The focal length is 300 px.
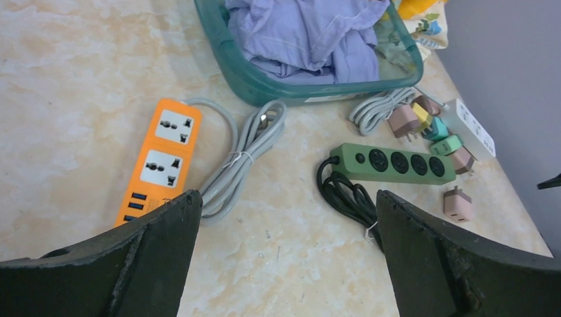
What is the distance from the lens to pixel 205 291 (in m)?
0.302

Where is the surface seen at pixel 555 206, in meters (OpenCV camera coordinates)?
(0.623, 0.109, 0.653)

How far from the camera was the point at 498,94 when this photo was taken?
696 millimetres

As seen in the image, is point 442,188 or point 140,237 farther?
point 442,188

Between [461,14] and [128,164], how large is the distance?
2.682ft

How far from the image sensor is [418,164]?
482 millimetres

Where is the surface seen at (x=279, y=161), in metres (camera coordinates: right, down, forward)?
(-0.001, 0.004, 0.400)

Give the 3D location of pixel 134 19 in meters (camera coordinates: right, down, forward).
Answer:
(-0.187, -0.178, 0.384)

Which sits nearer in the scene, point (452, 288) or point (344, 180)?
point (452, 288)

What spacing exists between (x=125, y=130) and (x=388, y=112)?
1.329ft

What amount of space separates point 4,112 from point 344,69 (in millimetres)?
404

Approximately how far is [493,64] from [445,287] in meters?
0.804

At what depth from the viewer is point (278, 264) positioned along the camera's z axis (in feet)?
1.134

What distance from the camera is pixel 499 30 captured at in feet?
2.185

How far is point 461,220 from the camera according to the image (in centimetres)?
50.4

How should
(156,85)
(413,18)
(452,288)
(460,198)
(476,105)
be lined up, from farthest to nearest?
1. (476,105)
2. (413,18)
3. (460,198)
4. (156,85)
5. (452,288)

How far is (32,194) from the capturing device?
0.270 metres

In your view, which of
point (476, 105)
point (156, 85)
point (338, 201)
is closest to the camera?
point (156, 85)

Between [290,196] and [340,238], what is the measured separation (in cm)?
9.0

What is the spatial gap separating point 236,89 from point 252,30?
0.075 m

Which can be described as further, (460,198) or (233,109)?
(460,198)

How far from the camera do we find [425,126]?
526mm

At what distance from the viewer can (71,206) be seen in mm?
279
